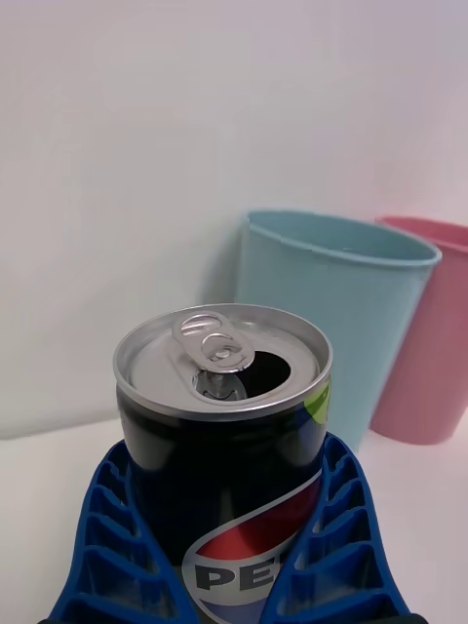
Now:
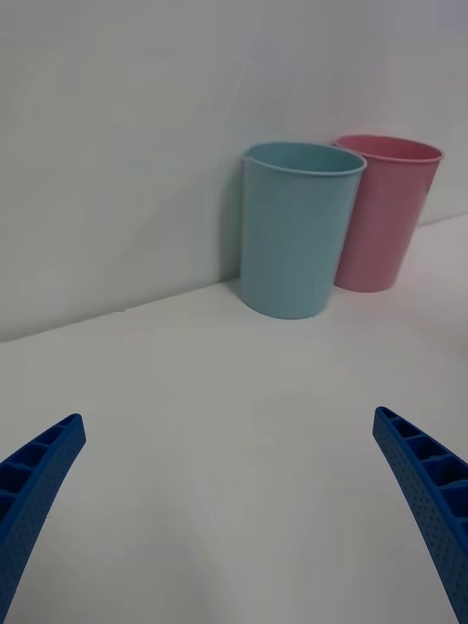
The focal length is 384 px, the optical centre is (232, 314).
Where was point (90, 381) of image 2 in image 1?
out of view
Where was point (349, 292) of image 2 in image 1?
[385, 441]
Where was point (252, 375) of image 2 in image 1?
out of view
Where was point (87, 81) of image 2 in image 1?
out of view
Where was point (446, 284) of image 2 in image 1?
out of view
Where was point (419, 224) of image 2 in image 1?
out of view
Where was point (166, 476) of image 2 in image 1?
out of view
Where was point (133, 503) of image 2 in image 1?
out of view
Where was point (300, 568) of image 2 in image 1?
out of view
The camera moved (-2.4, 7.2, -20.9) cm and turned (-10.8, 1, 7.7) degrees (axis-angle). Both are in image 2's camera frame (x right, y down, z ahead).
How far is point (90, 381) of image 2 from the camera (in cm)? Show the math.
In image 1: out of view, so can't triangulate
Depth by eye: about 45.8 cm
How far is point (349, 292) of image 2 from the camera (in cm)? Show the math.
In image 1: (385, 441)
Lens distortion: small
Without the rotation = (385, 441) rotated by (10.8, -1, -7.7) degrees = (382, 344)
Disparity in y = 344 - 292 = 52 px
Pixels from centre = 344 - 314 = 30 px
Depth = (focal length * move down - pixels from centre * move ahead) / disparity = (384 * 7.2 - 30 * (-20.9)) / 52 = (2764.8 - (-627)) / 52 = 3391.8 / 52 = 65.2 cm
